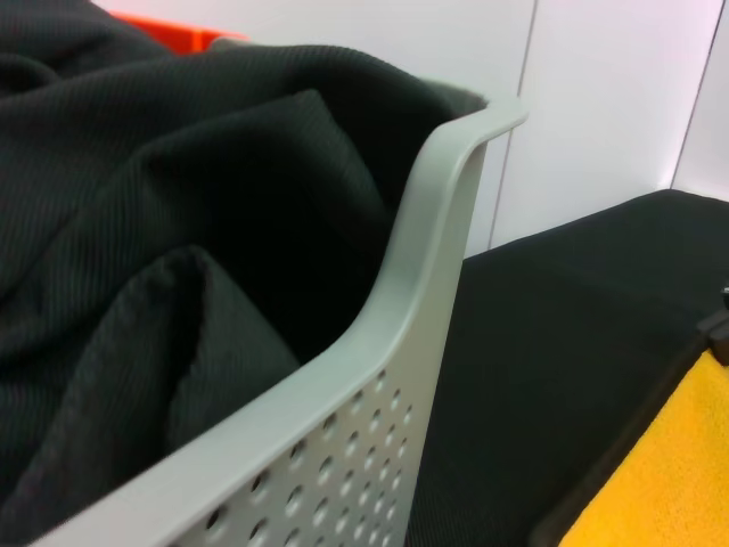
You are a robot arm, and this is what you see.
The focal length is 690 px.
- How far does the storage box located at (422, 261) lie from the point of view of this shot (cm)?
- 13.4 cm
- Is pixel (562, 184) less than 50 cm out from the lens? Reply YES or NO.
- NO
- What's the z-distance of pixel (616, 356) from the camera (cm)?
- 48.8 cm
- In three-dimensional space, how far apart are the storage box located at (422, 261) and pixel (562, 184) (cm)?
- 59.9 cm
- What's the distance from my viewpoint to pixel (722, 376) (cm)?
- 48.2 cm
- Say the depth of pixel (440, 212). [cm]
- 13.3 cm
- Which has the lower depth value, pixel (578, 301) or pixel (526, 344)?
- pixel (526, 344)
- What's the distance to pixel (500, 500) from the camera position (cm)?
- 34.5 cm
